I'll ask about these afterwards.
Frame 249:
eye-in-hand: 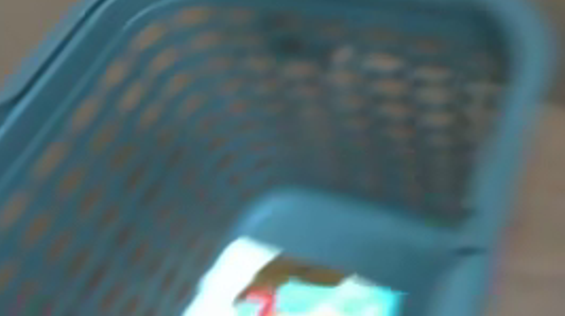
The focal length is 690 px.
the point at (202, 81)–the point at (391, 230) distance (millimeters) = 199
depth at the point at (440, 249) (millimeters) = 560
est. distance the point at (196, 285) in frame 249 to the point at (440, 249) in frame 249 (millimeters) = 205
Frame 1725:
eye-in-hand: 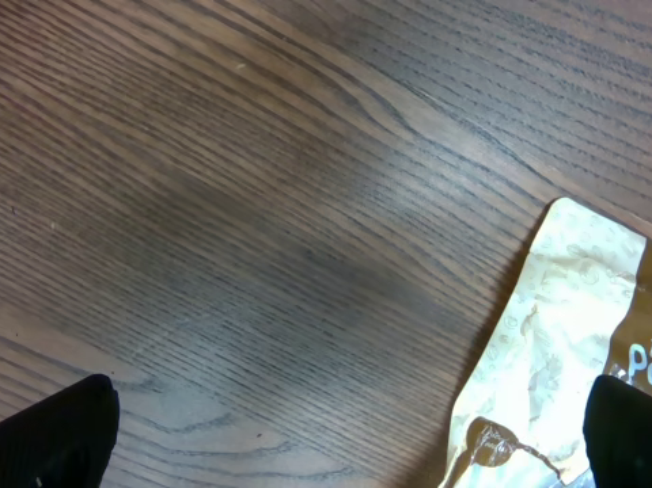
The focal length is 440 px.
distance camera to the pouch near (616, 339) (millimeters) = 173
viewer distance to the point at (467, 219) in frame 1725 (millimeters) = 185
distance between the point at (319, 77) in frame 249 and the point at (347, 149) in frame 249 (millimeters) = 78
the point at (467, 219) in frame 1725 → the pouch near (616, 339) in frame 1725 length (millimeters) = 78
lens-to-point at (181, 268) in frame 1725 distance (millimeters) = 193
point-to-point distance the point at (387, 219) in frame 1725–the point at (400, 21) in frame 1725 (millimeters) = 78
